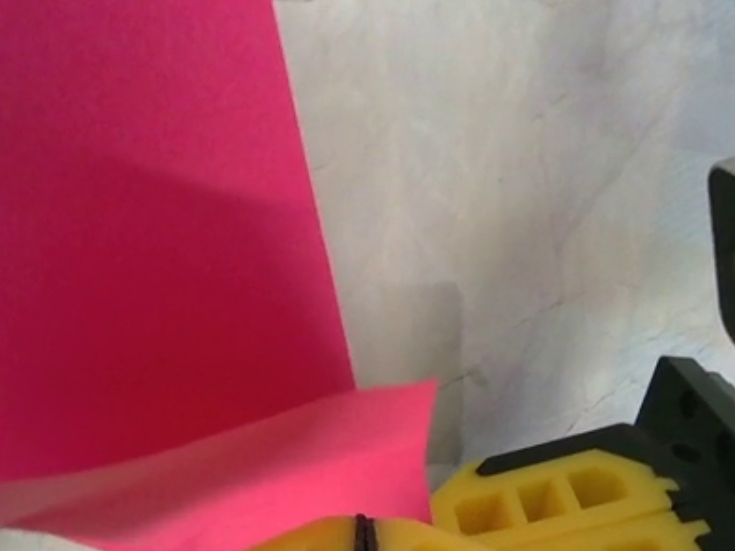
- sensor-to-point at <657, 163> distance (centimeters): 23.2
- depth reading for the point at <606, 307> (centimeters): 23.1
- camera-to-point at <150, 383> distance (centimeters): 9.9
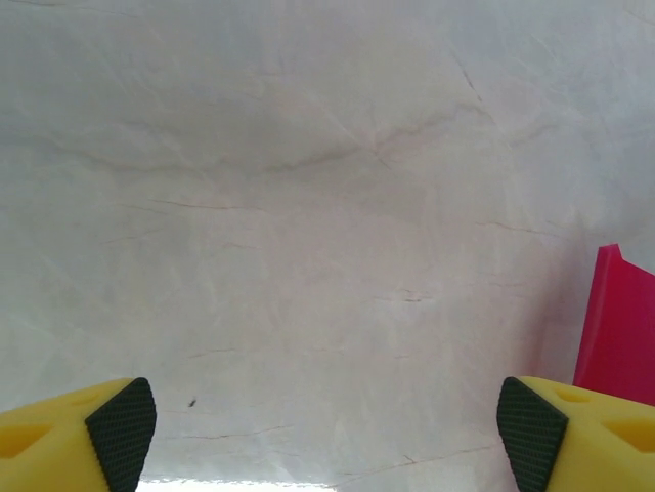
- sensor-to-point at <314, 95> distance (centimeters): 17.1
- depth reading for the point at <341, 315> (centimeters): 17.9
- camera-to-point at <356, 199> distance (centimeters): 18.0
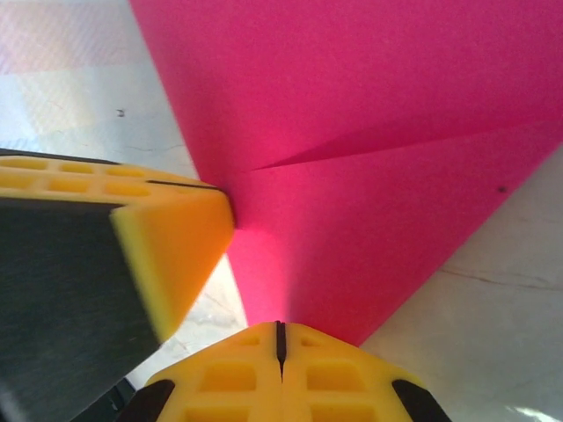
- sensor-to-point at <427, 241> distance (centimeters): 6.4
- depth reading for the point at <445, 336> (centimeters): 7.0
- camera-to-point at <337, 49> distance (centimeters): 6.3
